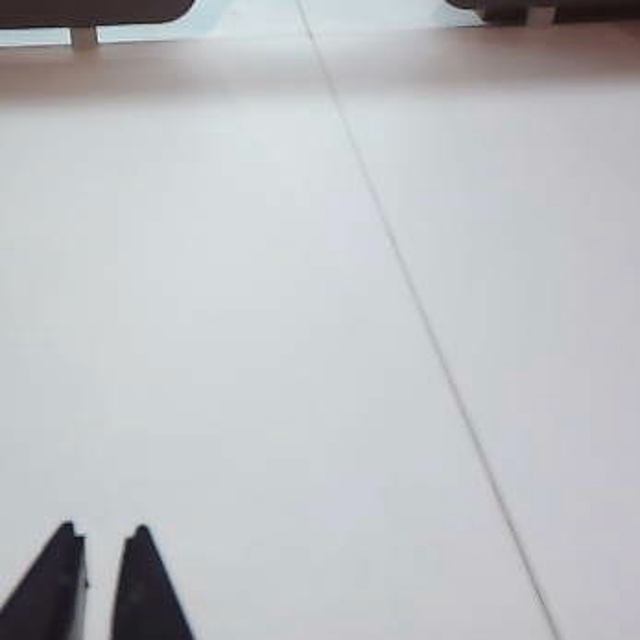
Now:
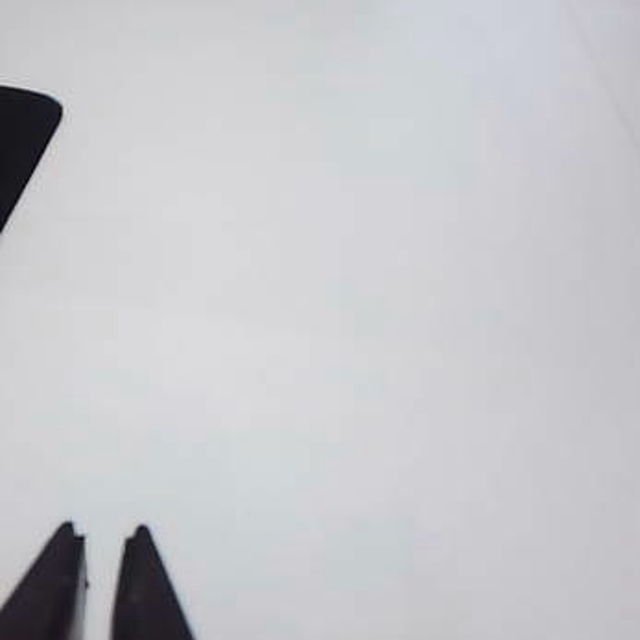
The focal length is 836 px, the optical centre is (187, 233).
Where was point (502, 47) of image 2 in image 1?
[294, 177]
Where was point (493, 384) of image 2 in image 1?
[300, 533]
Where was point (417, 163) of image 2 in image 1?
[231, 319]
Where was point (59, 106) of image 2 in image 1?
out of view
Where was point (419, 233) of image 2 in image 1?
[236, 392]
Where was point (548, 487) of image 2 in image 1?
[345, 621]
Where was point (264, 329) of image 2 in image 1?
[117, 521]
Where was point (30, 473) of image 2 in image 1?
out of view
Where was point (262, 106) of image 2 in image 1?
[97, 282]
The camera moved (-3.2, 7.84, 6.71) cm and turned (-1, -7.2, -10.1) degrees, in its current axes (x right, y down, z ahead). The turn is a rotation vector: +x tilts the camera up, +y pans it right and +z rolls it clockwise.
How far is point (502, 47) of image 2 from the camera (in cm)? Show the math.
Same point in image 1: (294, 177)
Lens distortion: small
Without the rotation = (294, 177) rotated by (1, 7.2, 10.1) degrees = (413, 190)
Shift in y = 190 − 47 = 143 px
Pixels from centre = 190 − 233 = -43 px
Depth = (focal length × move down − pixels from centre × move ahead) ÷ shift = (836 × 7.84 − (-43) × 6.71) ÷ 143 = (6554.24 − (-288.53)) ÷ 143 = 6842.77 ÷ 143 = 47.9 cm
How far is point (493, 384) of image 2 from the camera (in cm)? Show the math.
Same point in image 1: (300, 533)
Lens distortion: small
Without the rotation = (300, 533) rotated by (1, 7.2, 10.1) degrees = (353, 548)
Shift in y = 548 − 384 = 164 px
Pixels from centre = 548 − 233 = 315 px
Depth = (focal length × move down − pixels from centre × move ahead) ÷ shift = (836 × 7.84 − 315 × 6.71) ÷ 164 = (6554.24 − 2113.65) ÷ 164 = 4440.59 ÷ 164 = 27.1 cm
